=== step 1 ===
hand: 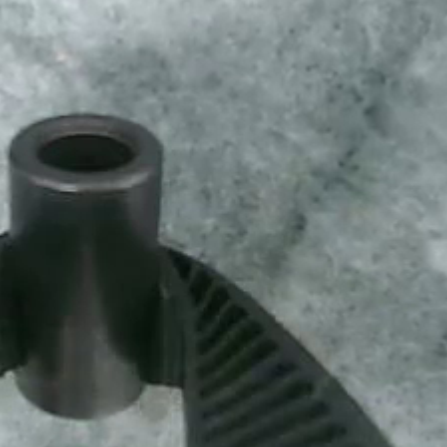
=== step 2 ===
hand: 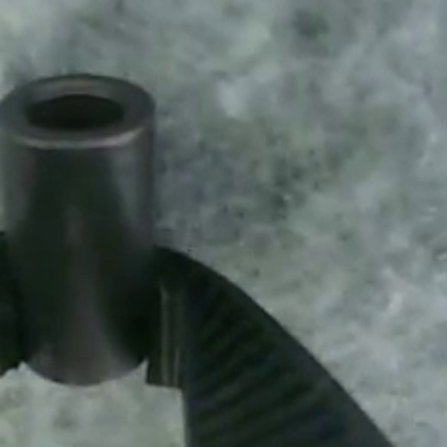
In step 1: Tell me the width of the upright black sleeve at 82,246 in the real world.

1.9cm

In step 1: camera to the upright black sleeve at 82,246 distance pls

10.7cm

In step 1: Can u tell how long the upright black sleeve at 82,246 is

4.0cm

